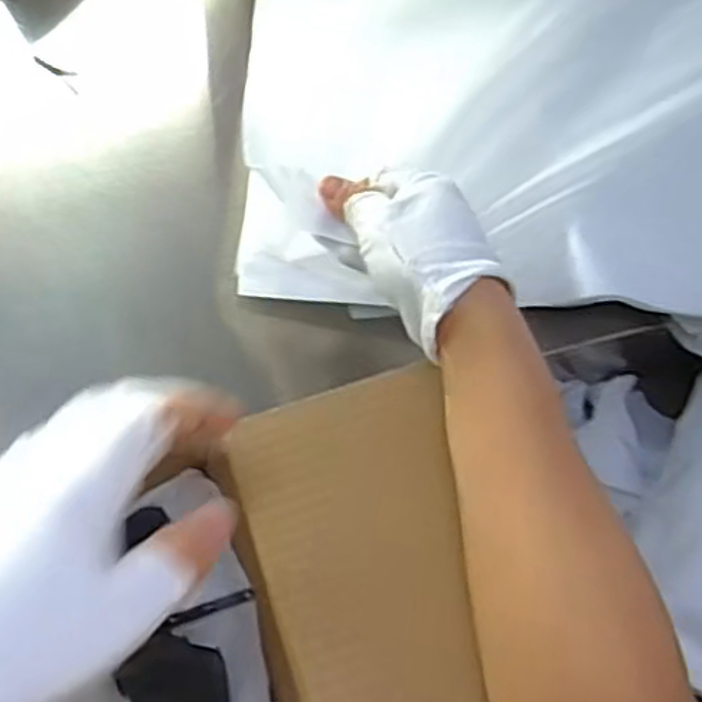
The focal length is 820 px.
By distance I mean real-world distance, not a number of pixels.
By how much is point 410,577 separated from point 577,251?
239 mm

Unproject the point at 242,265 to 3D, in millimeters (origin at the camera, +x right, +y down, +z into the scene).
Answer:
(-76, -58, 550)

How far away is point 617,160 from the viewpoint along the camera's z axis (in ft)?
1.834

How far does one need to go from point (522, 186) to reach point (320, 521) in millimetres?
261

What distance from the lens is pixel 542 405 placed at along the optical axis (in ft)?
1.320

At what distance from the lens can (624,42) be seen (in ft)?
1.930

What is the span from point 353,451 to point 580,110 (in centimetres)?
28.9

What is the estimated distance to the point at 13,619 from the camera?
0.239 meters

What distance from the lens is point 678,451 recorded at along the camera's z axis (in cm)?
69.1

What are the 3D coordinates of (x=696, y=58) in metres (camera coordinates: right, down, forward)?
(0.216, -0.192, 0.584)

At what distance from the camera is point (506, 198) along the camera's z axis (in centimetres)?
55.1

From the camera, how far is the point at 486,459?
412mm

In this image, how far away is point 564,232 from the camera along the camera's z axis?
54.8 cm

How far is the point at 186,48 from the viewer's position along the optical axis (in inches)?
36.16

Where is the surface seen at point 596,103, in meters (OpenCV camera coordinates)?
(0.152, -0.163, 0.573)
